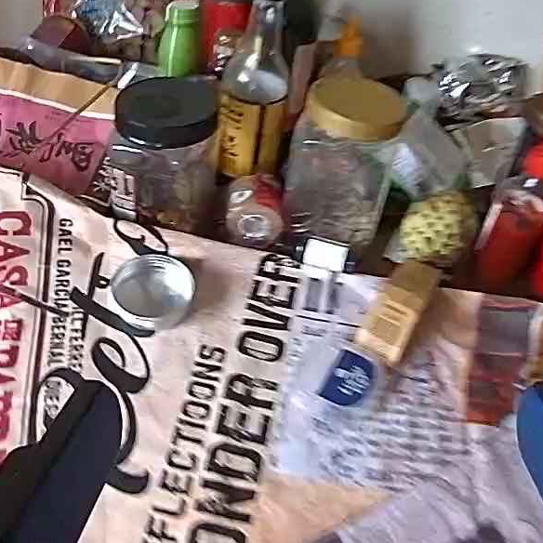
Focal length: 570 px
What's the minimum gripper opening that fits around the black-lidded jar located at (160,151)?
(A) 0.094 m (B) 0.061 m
A

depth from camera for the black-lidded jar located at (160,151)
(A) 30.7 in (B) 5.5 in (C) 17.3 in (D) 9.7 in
C

